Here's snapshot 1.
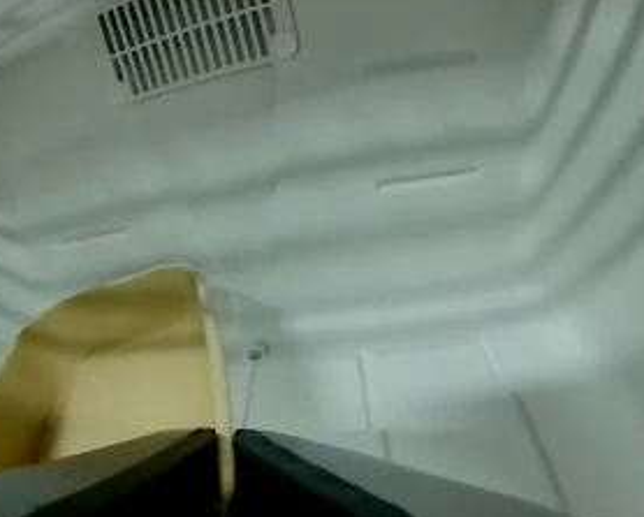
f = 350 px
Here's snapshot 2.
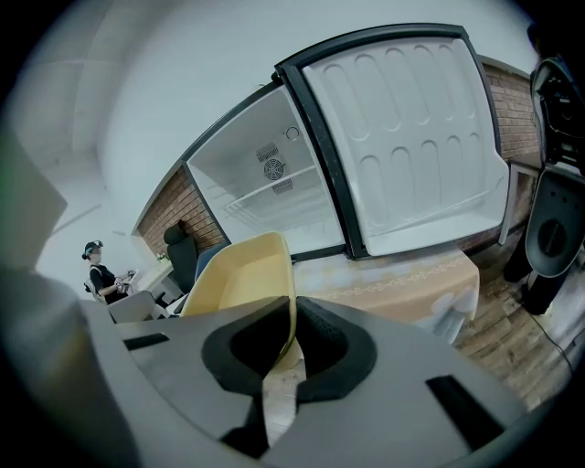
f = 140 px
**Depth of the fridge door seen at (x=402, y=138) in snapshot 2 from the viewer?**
about 185 millimeters

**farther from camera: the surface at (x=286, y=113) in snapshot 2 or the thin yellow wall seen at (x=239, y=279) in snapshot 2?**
the surface at (x=286, y=113) in snapshot 2

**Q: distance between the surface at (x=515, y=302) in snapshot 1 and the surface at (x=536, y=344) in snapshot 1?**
about 32 millimeters

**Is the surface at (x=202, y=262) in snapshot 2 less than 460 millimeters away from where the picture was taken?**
no

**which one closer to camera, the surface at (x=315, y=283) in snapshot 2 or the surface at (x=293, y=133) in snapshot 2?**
the surface at (x=315, y=283) in snapshot 2

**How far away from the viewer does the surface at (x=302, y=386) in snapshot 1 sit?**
about 191 millimeters

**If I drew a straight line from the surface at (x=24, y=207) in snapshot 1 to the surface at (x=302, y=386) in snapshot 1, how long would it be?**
about 220 millimeters

